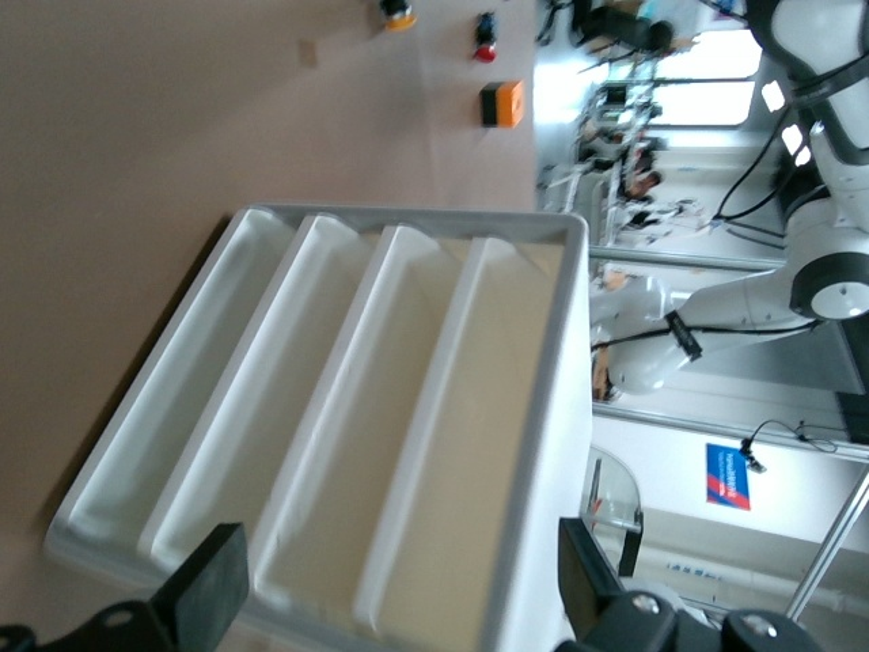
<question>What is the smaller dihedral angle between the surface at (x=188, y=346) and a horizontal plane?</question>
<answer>15°.</answer>
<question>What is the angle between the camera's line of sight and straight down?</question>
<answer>69°.</answer>
